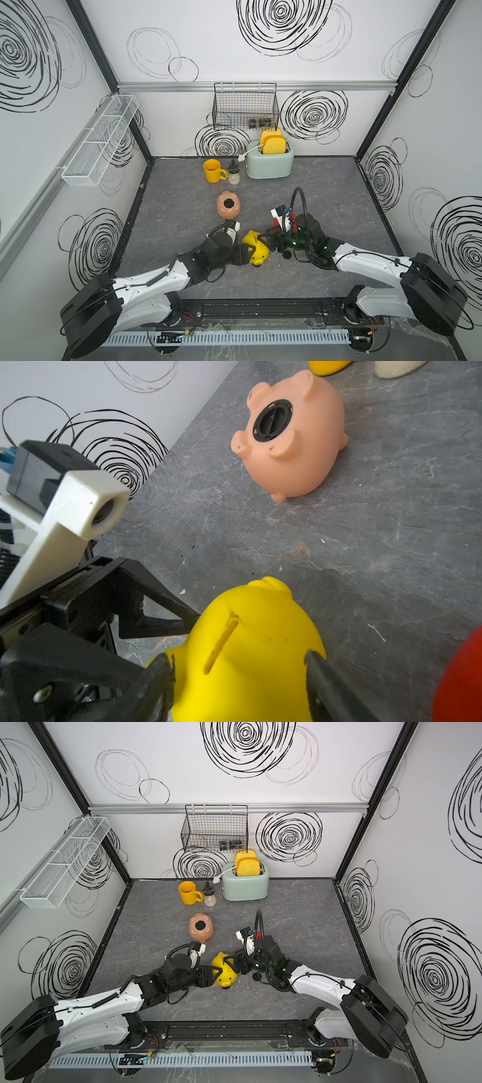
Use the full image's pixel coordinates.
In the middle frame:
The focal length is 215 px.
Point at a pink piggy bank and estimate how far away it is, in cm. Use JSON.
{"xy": [296, 435], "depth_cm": 18.4}
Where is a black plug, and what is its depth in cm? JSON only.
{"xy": [272, 420], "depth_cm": 21.4}
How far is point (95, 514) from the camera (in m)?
0.114
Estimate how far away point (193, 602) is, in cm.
28.8
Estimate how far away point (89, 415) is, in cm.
50.8
